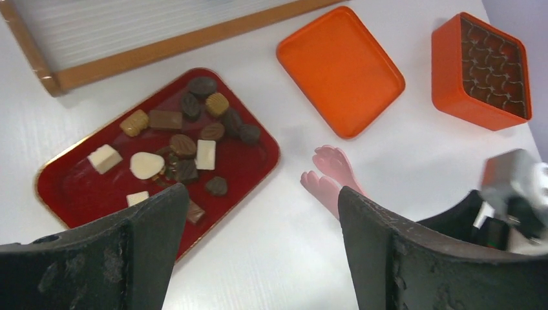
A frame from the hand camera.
The lateral shift required before the jaws line up with the chocolate at 216,185 is 6.4 cm left.
The approach-axis offset between the TCP and the dark red tray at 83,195 is 7.4 cm.
